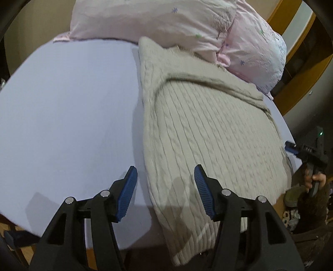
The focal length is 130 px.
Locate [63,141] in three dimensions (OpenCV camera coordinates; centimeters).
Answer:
(-10.7, 0.6, 10.5)

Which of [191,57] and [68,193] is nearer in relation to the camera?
[68,193]

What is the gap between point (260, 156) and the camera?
7.89 inches

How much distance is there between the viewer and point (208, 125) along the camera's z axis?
0.618ft

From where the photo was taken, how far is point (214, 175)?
0.143 meters

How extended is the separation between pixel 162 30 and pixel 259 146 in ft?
1.247

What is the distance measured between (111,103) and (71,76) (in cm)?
10.3

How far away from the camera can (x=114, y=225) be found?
8.4 centimetres

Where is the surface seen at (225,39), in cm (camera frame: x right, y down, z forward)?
(22.8, -36.3, 33.5)

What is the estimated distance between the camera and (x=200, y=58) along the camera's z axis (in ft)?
1.191

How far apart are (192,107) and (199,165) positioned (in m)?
0.112

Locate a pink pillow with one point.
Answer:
(158,21)

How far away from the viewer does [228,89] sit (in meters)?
0.283

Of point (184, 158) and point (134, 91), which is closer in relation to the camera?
point (184, 158)

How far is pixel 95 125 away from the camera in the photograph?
0.428 feet

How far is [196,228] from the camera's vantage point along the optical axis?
0.099m

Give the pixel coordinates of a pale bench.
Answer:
(68,108)

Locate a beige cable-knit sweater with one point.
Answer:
[208, 133]

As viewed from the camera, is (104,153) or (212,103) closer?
(104,153)
